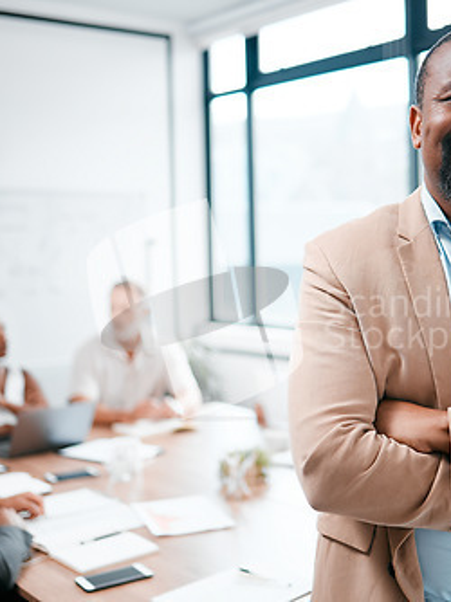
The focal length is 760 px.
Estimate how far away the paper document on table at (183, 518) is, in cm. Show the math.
Edge pixels: (140, 520), (226, 508)
True size across the view ~ 26.7 cm
Apparent size = sqrt((226 - 140)**2 + (520 - 508)**2) = 87 px
Depth = focal length * true size / apparent size = 760 * 26.7 / 87 = 233.2 cm
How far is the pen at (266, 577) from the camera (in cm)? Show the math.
Edge pixels: (238, 569), (288, 583)
True size across the view ~ 13.0 cm
Apparent size = sqrt((288 - 238)**2 + (583 - 569)**2) = 52 px
Depth = focal length * true size / apparent size = 760 * 13.0 / 52 = 190.0 cm
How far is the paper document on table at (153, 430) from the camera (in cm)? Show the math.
Edge pixels: (115, 433), (190, 421)
True size across the view ~ 35.6 cm
Apparent size = sqrt((190 - 115)**2 + (433 - 421)**2) = 76 px
Depth = focal length * true size / apparent size = 760 * 35.6 / 76 = 356.0 cm
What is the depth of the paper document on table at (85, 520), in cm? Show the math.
Edge pixels: (29, 532), (130, 506)
True size across the view ~ 31.7 cm
Apparent size = sqrt((130 - 29)**2 + (532 - 506)**2) = 104 px
Depth = focal length * true size / apparent size = 760 * 31.7 / 104 = 231.7 cm
